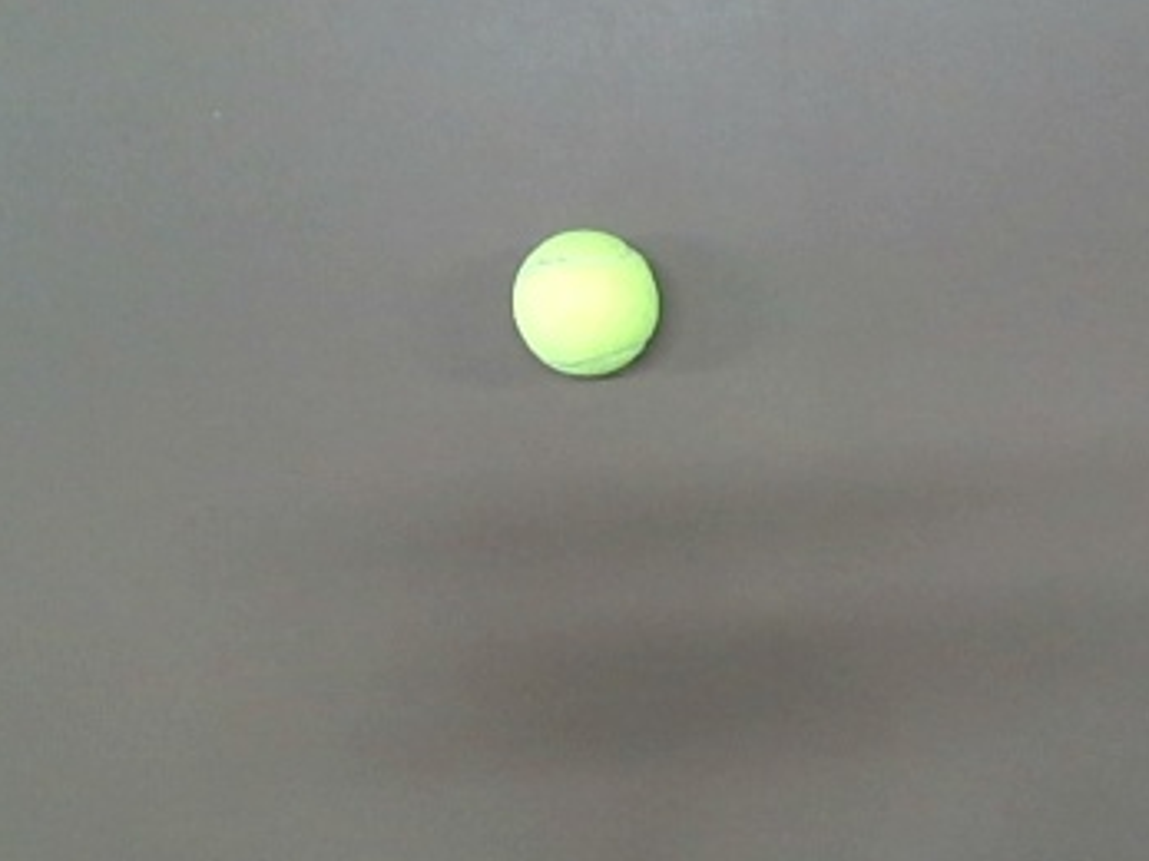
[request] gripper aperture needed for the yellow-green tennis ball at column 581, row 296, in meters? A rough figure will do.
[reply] Somewhere near 0.06 meters.
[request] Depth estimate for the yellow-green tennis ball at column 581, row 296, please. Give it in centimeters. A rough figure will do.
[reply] Roughly 58 centimeters from the viewpoint.
